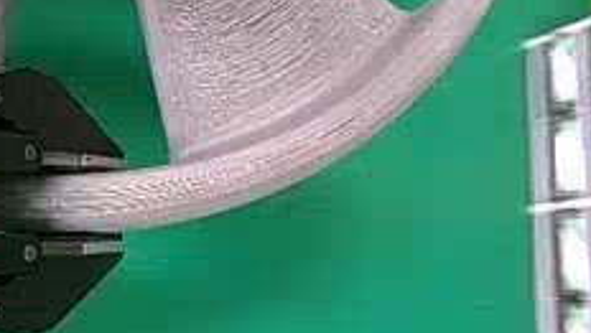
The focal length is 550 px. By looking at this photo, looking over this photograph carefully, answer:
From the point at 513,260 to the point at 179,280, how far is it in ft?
0.923

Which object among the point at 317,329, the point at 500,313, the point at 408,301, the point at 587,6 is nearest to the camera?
the point at 317,329

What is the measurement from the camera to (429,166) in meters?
0.387

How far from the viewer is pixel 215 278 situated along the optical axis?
28.0cm

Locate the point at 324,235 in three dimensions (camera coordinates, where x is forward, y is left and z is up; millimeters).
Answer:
(324, -18, -41)

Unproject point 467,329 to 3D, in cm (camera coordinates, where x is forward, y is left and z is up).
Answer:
(38.2, -12.4, -11.8)

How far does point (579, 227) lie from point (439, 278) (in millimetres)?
141

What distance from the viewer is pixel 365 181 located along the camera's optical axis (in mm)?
349

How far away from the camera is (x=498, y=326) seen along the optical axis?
402 mm

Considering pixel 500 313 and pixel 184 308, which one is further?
pixel 500 313

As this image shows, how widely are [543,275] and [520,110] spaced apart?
0.145m

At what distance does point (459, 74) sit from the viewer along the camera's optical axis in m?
0.430

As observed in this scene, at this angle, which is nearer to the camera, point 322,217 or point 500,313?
point 322,217

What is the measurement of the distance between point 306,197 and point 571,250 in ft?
0.807

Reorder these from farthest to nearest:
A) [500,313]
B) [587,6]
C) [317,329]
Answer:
[587,6] → [500,313] → [317,329]

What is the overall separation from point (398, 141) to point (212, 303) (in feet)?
0.566

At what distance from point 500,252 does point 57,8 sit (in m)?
0.341

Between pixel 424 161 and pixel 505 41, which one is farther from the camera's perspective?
pixel 505 41

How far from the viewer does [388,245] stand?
35.2cm

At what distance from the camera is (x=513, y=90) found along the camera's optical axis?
0.469 metres

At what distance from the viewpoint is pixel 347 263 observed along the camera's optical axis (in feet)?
1.080

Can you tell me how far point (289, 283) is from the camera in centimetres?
30.3

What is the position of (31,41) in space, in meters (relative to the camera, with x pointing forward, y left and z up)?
(0.256, 0.115, 0.054)
